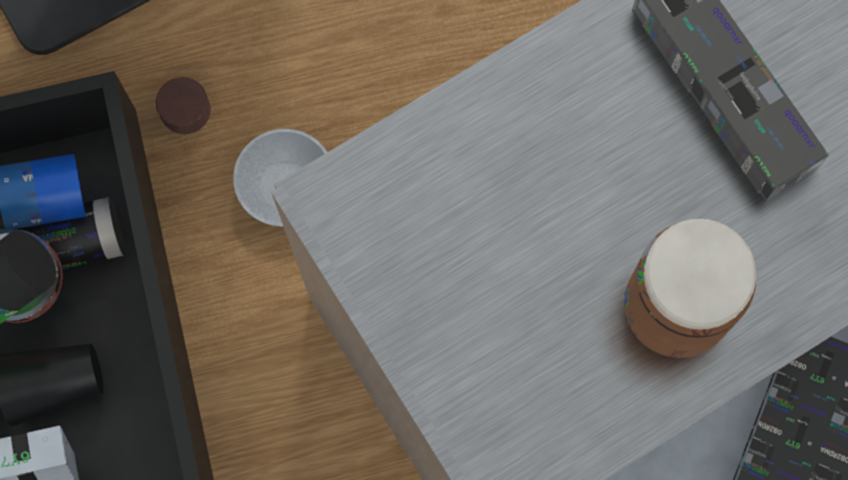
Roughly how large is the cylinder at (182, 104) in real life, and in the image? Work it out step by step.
True size ≈ 5.6 cm
Edge pixels: (170, 80), (196, 131)
Size in pixels = √((196 − 170)² + (131 − 80)²) = 57 px
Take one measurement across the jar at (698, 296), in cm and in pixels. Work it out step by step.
True size ≈ 7.9 cm
Edge pixels: (648, 246), (730, 329)
Size in pixels = √((730 − 648)² + (329 − 246)²) = 117 px
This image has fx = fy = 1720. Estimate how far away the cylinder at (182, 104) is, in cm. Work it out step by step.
Distance = focal length × true size ÷ size in pixels = 1720 × 5.6 ÷ 57 = 169.0 cm
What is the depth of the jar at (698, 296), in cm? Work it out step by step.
Distance = focal length × true size ÷ size in pixels = 1720 × 7.9 ÷ 117 = 116.1 cm
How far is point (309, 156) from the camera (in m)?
1.699
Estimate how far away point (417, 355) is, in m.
1.256
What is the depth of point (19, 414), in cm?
159.9
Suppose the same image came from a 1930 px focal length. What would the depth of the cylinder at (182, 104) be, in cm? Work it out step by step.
Distance = focal length × true size ÷ size in pixels = 1930 × 5.6 ÷ 57 = 189.6 cm
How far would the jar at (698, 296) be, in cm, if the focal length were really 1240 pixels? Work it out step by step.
Distance = focal length × true size ÷ size in pixels = 1240 × 7.9 ÷ 117 = 83.7 cm
